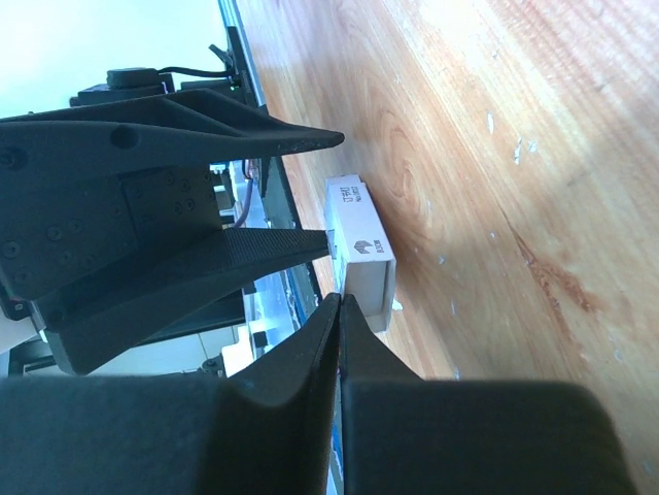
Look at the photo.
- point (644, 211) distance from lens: 6.3 cm
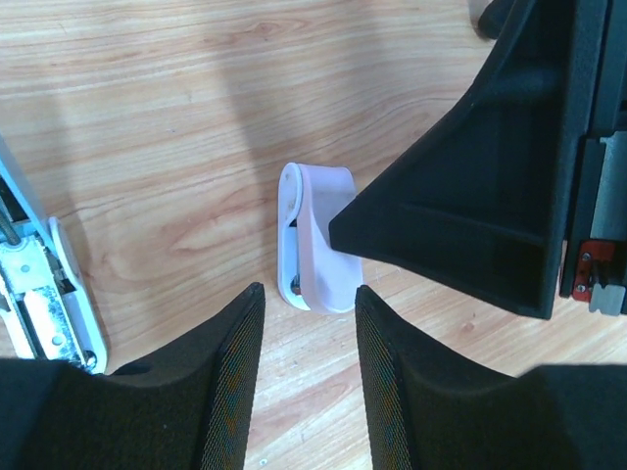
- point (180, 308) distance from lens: 18.1 cm
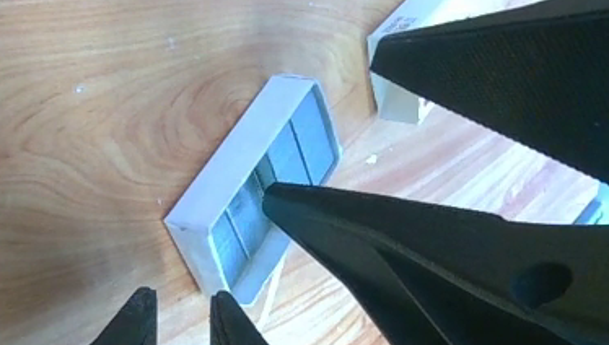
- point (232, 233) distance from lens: 16.8 cm
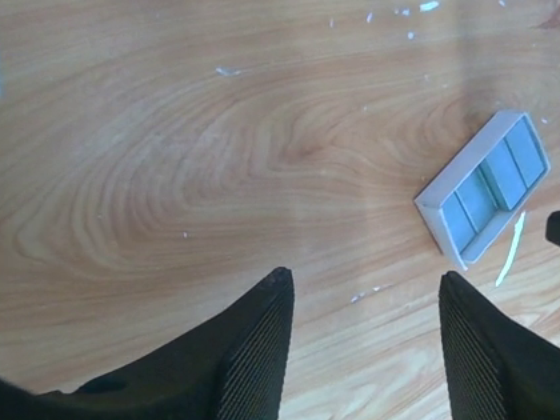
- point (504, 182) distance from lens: 20.7 cm
